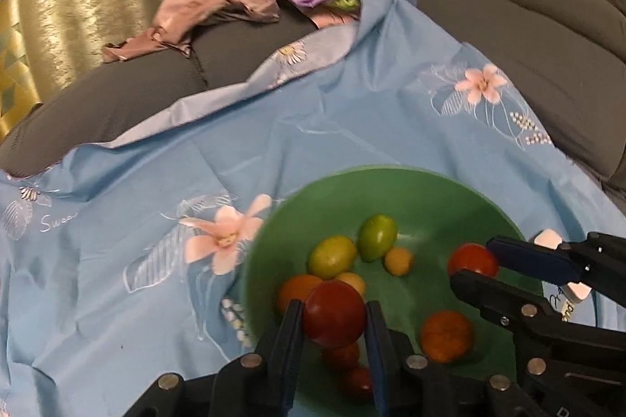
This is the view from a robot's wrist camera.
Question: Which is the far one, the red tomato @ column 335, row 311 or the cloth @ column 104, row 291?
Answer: The cloth

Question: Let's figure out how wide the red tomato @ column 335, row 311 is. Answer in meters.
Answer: 0.025 m

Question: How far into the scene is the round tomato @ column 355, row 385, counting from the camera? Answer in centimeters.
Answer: 17.0 cm

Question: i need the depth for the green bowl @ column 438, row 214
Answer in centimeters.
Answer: 24.2 cm

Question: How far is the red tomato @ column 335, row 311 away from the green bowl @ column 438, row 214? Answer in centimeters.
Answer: 17.5 cm

